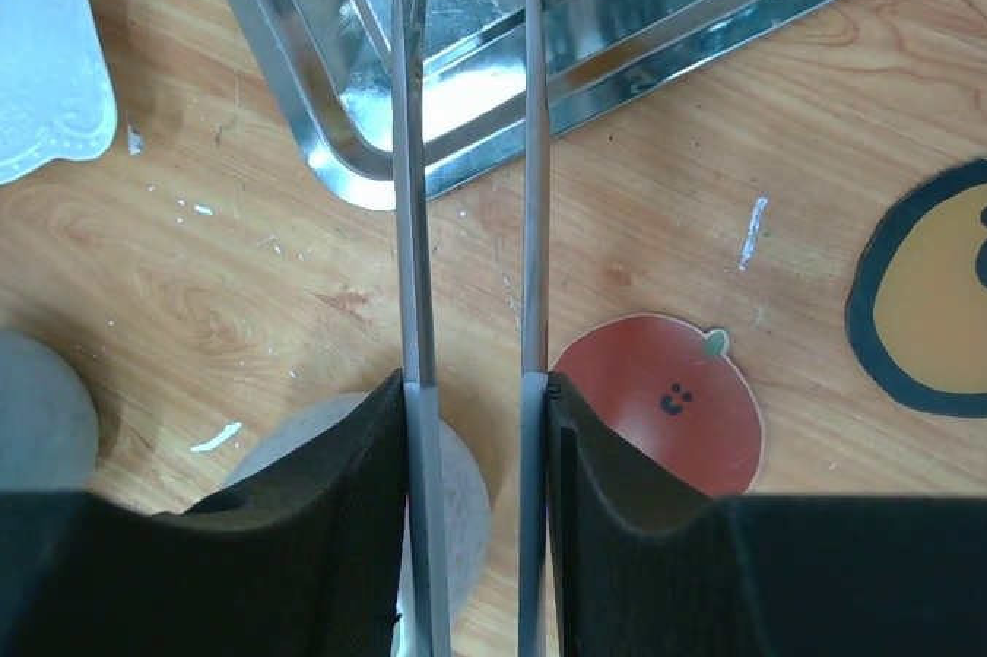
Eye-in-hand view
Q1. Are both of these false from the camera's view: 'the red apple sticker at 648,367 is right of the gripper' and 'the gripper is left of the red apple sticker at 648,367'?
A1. no

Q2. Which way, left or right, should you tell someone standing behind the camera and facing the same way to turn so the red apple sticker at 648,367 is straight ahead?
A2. right

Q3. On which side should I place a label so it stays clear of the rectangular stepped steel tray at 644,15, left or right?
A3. left

